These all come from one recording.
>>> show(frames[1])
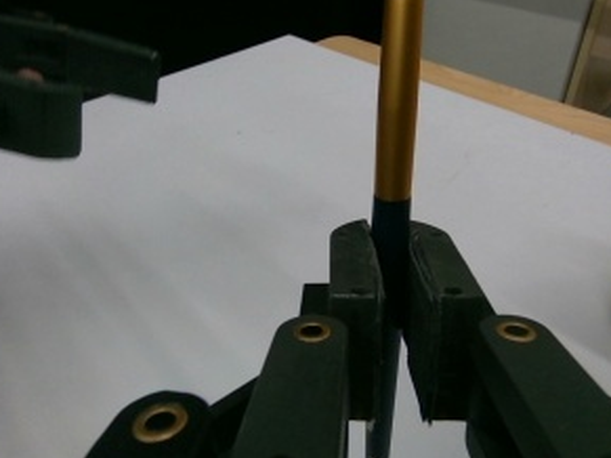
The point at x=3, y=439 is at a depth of 22 centimeters.
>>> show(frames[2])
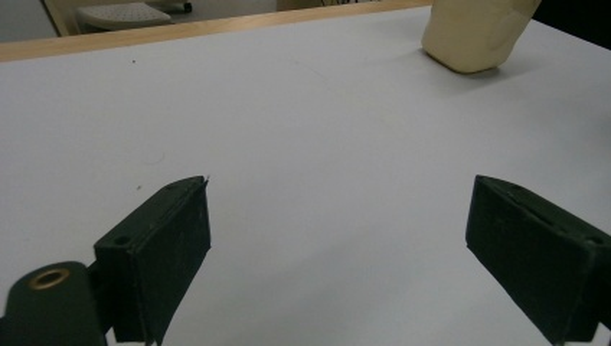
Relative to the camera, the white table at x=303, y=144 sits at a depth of 24 centimeters.
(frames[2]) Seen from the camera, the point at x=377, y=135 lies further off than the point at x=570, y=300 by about 20 centimeters.
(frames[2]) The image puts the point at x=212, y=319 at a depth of 15 centimeters.
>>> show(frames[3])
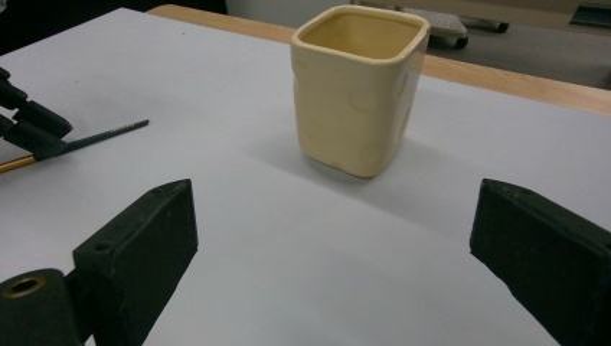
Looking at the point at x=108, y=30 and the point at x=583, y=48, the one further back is the point at x=583, y=48.
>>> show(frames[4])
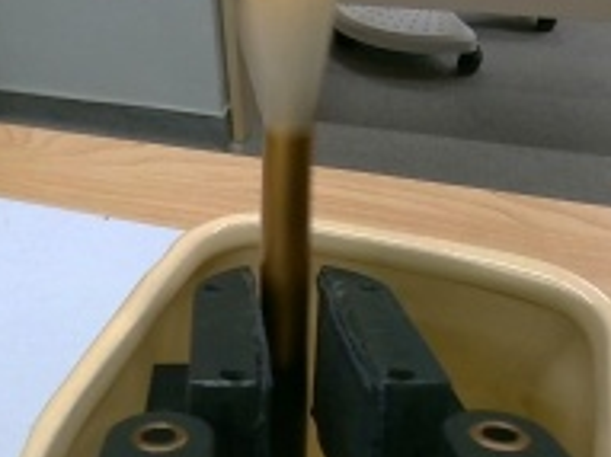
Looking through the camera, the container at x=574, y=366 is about 12 centimeters away.
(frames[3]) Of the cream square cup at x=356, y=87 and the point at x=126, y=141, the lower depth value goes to the cream square cup at x=356, y=87.
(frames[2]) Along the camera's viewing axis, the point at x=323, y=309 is 16 centimeters out.
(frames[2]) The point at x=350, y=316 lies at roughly 16 centimeters from the camera.
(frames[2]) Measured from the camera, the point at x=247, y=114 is 27 centimeters away.
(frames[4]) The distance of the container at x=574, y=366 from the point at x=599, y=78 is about 184 centimeters.
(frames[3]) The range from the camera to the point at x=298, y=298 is 20 centimeters.
